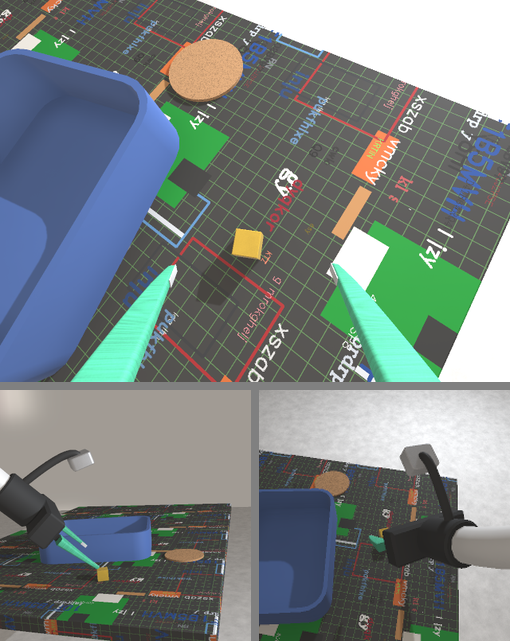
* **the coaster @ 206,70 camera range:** 0.299 m
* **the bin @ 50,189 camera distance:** 0.274 m
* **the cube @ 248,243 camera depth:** 0.209 m
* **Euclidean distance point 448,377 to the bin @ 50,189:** 1.027 m
